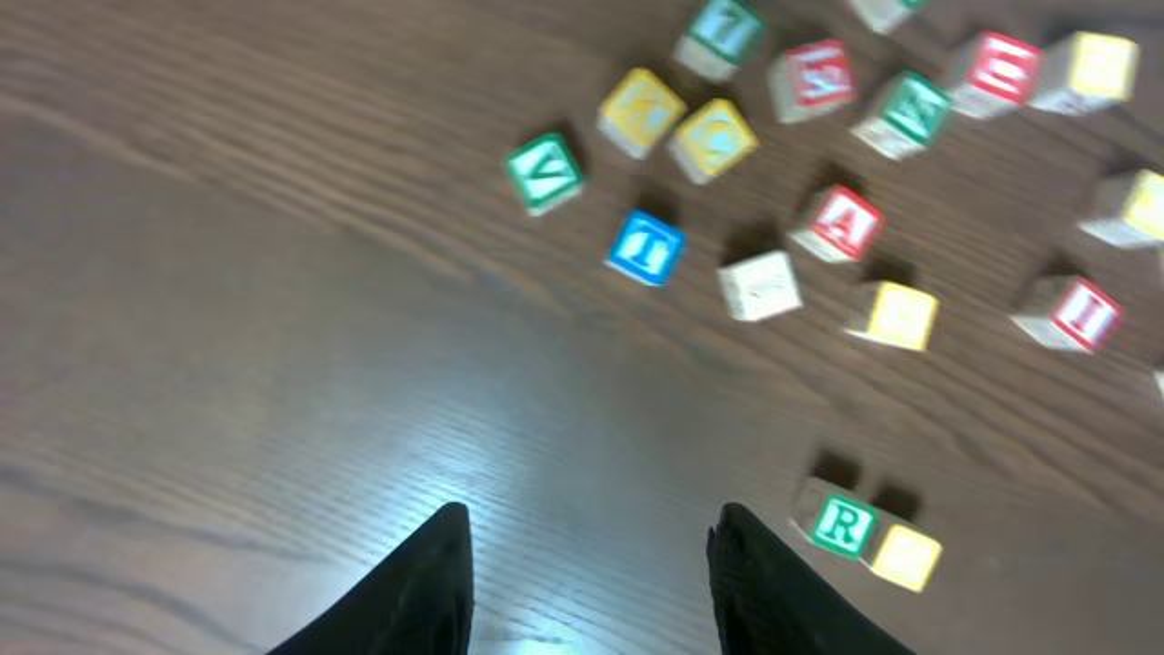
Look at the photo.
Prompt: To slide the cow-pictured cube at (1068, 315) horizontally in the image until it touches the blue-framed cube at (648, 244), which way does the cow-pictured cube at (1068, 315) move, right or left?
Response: left

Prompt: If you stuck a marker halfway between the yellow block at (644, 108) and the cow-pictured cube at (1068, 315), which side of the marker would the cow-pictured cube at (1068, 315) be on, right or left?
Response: right

